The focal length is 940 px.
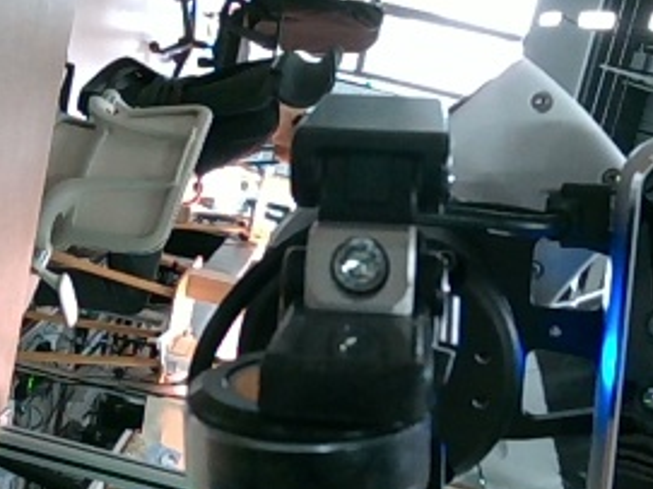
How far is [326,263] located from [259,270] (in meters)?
0.045

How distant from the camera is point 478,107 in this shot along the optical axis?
317 mm

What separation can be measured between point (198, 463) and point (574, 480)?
18.3cm

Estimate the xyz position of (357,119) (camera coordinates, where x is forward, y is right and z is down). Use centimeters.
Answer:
(21.4, 0.7, -2.9)

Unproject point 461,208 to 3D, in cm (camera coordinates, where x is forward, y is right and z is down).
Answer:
(25.7, 3.7, -1.0)

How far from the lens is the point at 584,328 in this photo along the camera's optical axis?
0.875ft

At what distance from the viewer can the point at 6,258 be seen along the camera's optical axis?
4.614 feet

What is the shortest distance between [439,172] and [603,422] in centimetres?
10.1

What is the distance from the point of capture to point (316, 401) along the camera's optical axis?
0.183 m

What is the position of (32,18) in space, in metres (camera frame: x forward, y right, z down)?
(1.285, -0.410, -0.317)

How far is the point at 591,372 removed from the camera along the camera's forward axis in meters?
0.280

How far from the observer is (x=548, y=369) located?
28.3cm

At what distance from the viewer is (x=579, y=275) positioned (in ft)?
0.876

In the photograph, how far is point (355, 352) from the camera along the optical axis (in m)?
0.188

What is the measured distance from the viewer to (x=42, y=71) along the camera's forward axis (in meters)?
1.367
